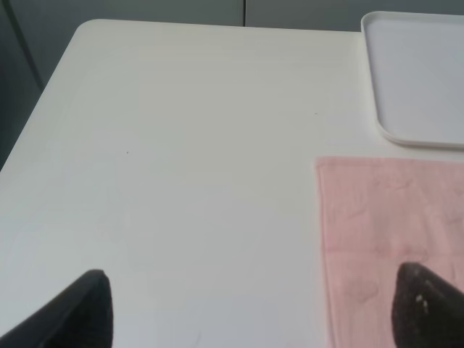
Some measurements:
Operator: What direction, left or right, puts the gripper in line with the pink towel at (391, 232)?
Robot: right
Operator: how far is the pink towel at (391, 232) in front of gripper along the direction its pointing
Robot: about 0.228 meters
